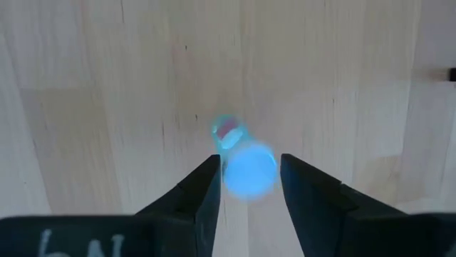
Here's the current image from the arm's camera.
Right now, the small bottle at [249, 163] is 3 millimeters from the gripper tips.
